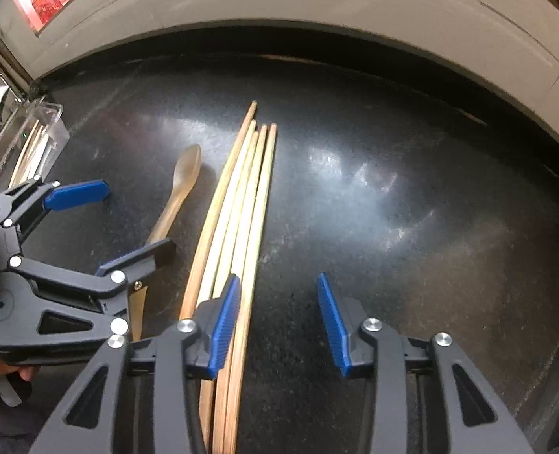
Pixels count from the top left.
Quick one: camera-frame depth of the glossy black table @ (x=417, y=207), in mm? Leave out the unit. 147
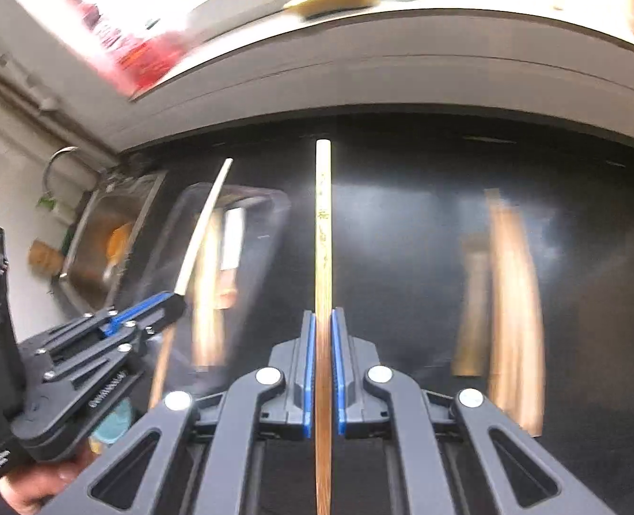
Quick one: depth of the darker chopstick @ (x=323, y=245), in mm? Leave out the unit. 132
